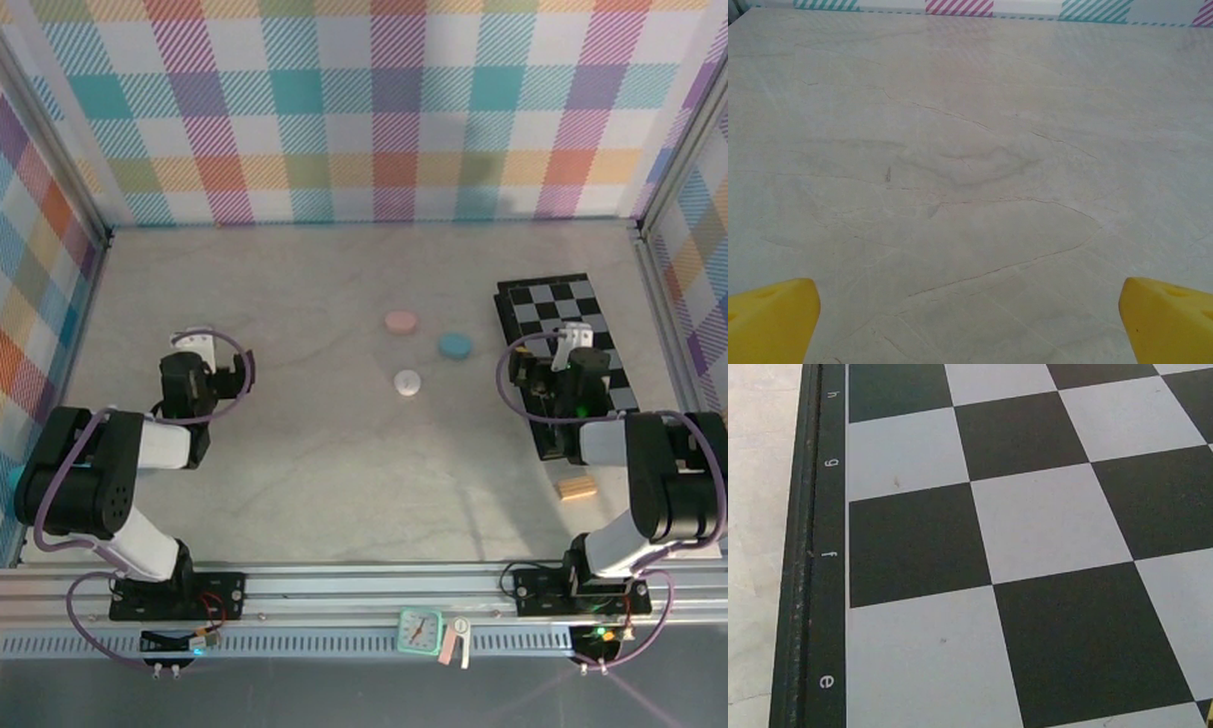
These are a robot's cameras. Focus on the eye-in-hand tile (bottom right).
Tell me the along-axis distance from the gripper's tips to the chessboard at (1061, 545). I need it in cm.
The approach-axis offset between the TCP and the chessboard at (1061, 545) is 5.8 cm.

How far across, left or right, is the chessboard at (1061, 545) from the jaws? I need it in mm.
Taken left-right from the claw, the chessboard at (1061, 545) is located 29 mm right.

